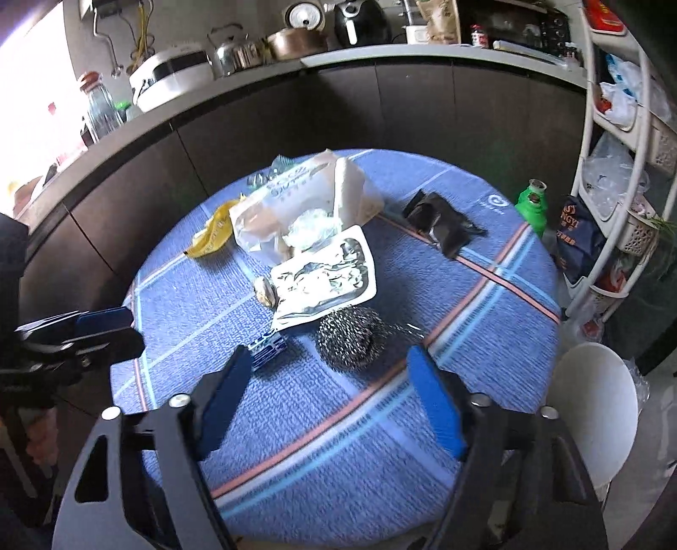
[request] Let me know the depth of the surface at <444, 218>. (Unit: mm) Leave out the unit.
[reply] 234
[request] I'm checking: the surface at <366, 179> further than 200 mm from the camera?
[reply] yes
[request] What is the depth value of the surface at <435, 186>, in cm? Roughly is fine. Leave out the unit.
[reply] 31
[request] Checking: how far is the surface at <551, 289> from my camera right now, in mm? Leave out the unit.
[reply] 176
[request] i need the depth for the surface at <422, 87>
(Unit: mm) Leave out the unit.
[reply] 736
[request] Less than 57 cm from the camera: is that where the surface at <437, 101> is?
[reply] no
